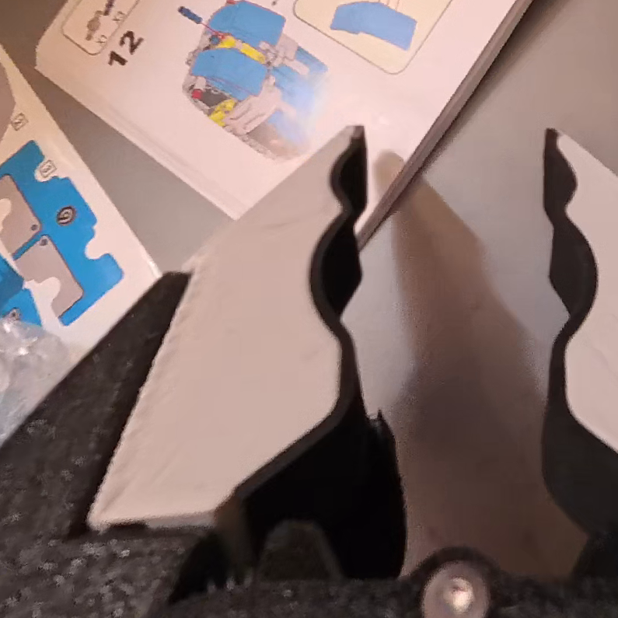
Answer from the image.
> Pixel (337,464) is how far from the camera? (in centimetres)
8 centimetres
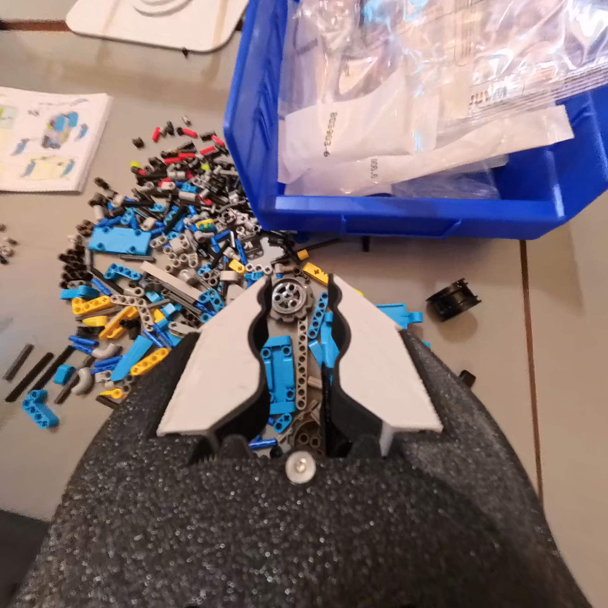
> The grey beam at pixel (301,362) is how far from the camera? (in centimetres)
20 centimetres
